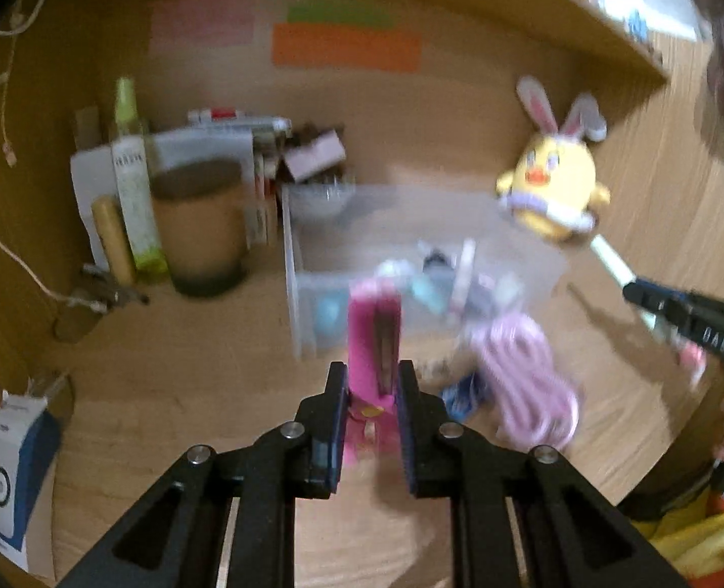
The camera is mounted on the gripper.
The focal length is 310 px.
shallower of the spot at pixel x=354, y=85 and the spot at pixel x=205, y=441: The spot at pixel x=205, y=441
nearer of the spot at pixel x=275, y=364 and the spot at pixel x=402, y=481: The spot at pixel x=402, y=481
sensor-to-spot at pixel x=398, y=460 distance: 7.2 inches
